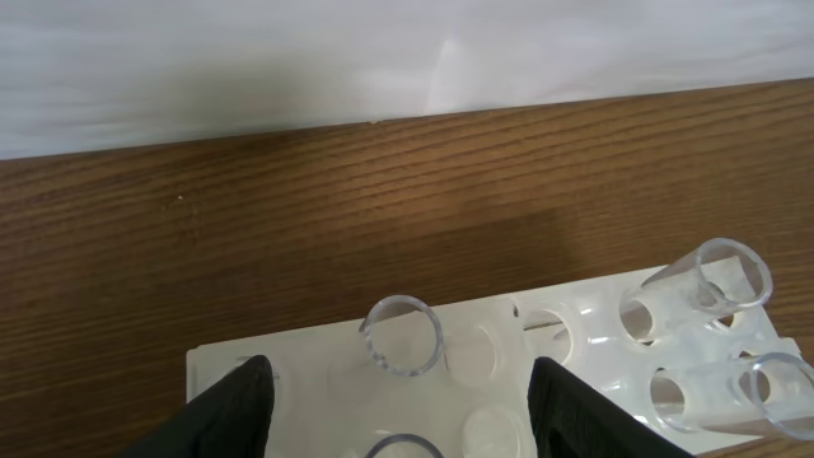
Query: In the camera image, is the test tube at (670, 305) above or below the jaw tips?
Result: In the camera image, the test tube at (670, 305) is above the jaw tips.
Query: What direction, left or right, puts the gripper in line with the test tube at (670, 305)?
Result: From the hand's current position, the test tube at (670, 305) is to the right.
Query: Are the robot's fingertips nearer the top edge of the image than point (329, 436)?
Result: Yes.
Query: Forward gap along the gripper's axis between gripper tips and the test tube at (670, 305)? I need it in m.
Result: Only counting the approach direction, the test tube at (670, 305) is forward of the fingertip plane by 0.041 m.
